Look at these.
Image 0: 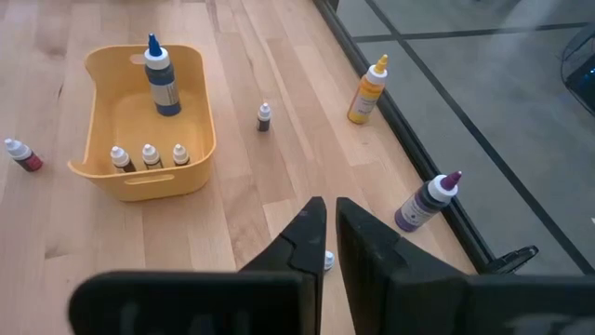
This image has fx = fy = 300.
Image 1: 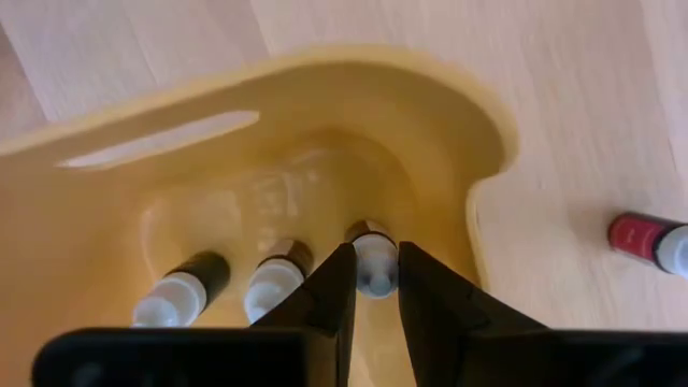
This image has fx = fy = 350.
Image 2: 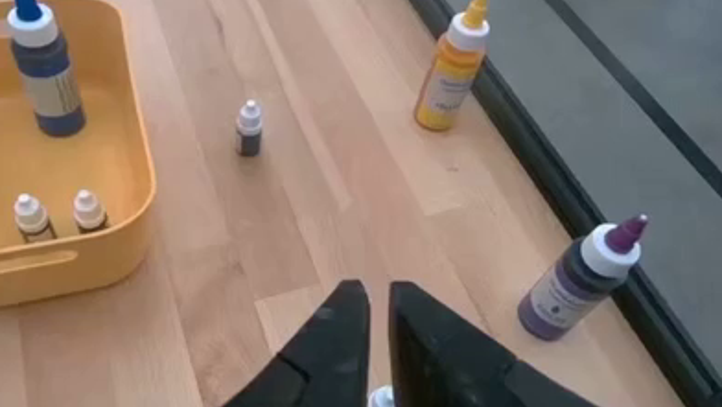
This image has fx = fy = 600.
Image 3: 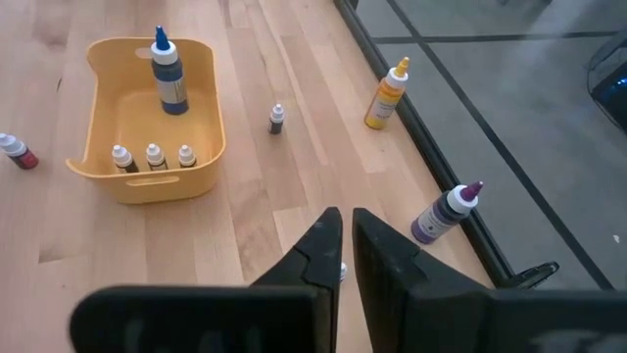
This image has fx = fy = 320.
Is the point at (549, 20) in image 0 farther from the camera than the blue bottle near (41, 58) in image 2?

yes

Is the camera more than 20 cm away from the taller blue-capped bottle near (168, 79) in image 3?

yes

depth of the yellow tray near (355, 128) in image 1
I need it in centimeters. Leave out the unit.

12.4

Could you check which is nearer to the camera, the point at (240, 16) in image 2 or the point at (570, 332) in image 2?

point at (570, 332) in image 2

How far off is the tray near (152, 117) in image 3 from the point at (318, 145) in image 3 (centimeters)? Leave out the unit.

22.7

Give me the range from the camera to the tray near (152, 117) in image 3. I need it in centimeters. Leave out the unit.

42.2

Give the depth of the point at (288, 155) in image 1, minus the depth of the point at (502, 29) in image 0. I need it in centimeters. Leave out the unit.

-243.8

